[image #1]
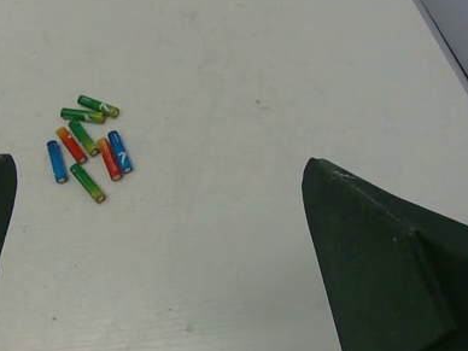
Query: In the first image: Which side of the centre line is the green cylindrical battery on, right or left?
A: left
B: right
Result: A: left
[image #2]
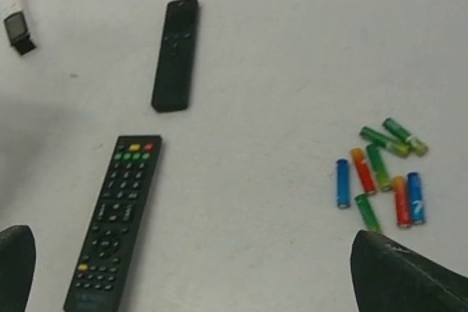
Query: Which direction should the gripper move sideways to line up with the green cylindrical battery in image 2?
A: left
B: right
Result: B: right
